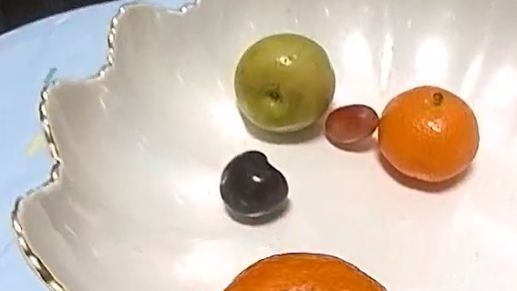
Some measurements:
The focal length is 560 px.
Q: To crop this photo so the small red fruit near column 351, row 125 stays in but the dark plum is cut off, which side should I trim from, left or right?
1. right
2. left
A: 2
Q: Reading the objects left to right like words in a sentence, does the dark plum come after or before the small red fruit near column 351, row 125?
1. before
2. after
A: 1
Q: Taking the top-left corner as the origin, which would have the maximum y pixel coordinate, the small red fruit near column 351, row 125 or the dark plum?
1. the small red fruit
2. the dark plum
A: 2
